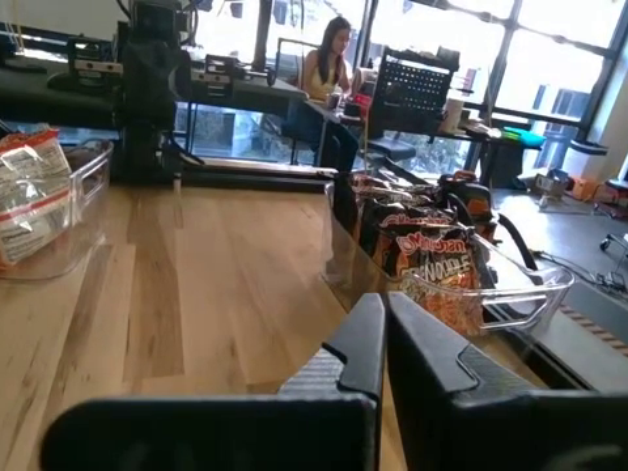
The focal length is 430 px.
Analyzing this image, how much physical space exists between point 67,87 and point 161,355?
84.6 cm

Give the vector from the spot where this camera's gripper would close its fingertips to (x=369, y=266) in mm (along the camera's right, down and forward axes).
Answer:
(39, 13, 326)

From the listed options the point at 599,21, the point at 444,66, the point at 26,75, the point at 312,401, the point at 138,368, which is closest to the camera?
the point at 312,401

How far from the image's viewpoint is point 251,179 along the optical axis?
77.5 cm

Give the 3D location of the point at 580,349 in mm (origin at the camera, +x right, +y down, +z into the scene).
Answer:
(296, 127, 447)

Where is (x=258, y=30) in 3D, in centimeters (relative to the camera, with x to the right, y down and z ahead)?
(-19.9, -74.7, 156.5)

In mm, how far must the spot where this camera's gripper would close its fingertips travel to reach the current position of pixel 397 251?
301

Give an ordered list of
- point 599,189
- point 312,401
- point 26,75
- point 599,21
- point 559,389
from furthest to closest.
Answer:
point 599,189 → point 599,21 → point 26,75 → point 559,389 → point 312,401

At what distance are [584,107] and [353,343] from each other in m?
5.745

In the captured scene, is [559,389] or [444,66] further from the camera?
[444,66]

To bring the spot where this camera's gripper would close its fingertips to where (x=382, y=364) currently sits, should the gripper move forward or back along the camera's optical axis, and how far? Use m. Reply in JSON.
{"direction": "back", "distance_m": 0.039}

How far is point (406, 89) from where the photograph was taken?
7.902 ft

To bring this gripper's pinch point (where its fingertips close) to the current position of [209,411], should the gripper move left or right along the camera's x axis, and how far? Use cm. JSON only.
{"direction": "left", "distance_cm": 2.8}

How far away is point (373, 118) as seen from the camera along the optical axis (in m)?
2.440

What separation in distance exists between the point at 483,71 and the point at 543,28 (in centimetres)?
79.7

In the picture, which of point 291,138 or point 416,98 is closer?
point 416,98

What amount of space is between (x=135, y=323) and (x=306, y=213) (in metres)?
0.368

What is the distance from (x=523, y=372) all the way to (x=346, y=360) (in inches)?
15.99

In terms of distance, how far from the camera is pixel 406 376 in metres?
0.080

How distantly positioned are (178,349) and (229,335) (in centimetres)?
4.6

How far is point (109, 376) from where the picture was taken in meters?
0.328

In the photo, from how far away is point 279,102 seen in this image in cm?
105.0

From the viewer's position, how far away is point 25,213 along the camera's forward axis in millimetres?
429

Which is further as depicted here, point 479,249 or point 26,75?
point 26,75

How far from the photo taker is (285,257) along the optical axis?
0.553m

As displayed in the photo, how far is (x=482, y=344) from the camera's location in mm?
431

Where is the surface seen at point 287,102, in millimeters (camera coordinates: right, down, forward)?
(-64, -327, 1054)
